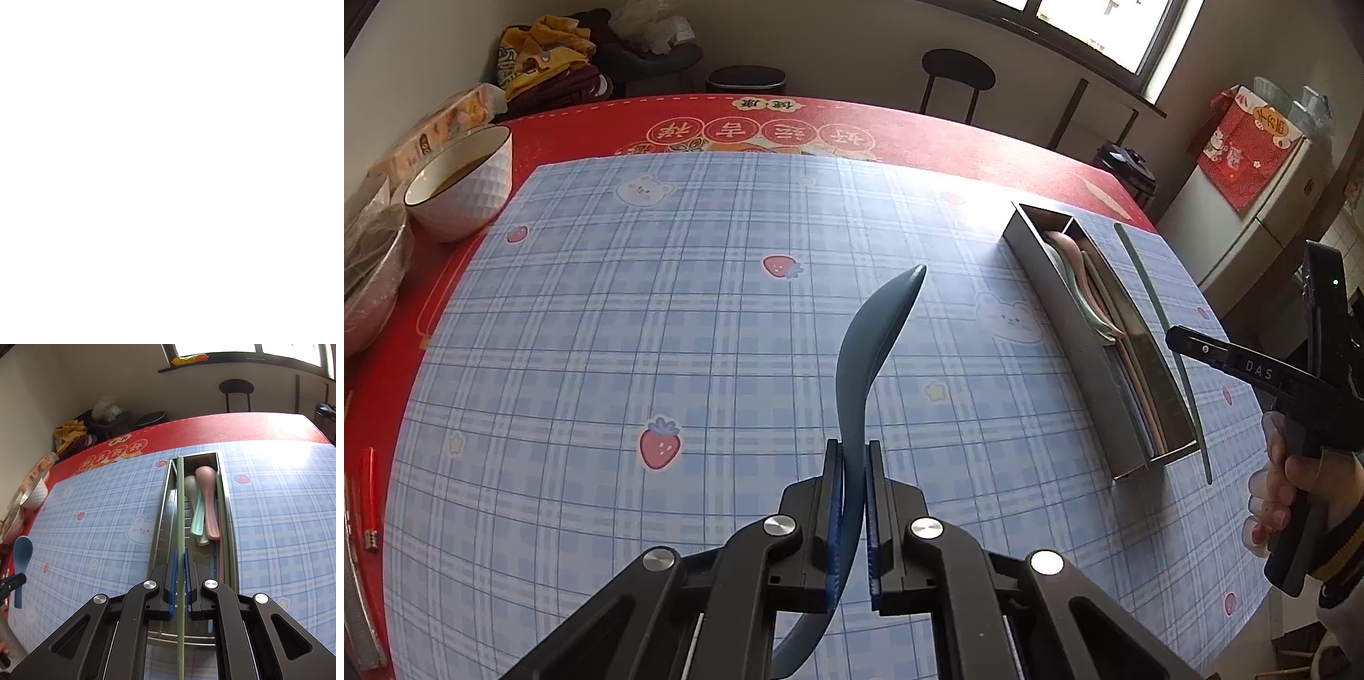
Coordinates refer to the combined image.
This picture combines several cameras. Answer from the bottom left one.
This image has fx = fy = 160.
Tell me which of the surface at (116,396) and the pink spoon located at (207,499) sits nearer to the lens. the pink spoon located at (207,499)
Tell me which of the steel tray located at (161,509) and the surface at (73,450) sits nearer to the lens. the steel tray located at (161,509)
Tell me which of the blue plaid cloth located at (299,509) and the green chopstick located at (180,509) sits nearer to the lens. the green chopstick
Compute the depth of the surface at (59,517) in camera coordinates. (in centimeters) 37.3 centimeters
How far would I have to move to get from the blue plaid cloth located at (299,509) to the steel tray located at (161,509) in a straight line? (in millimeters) 211 millimeters
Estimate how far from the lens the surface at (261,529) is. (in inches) 7.5 inches
